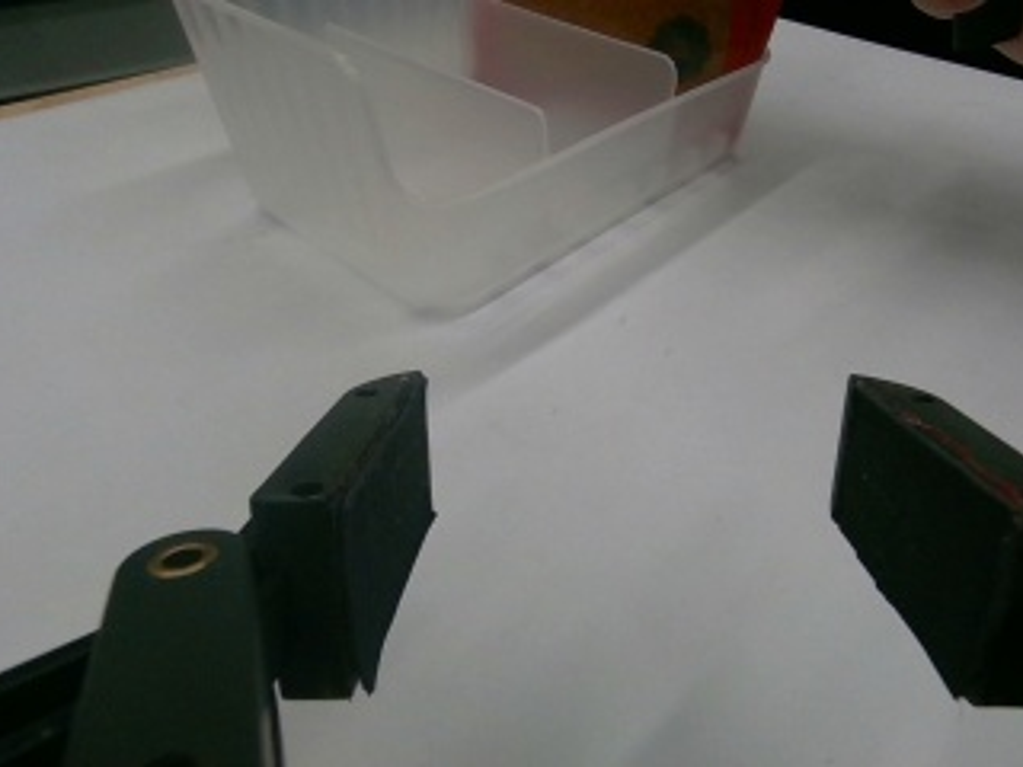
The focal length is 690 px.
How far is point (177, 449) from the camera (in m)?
0.200
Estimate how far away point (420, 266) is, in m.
0.228
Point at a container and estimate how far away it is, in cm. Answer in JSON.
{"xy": [455, 132], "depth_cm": 26.5}
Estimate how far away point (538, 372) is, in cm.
23.2
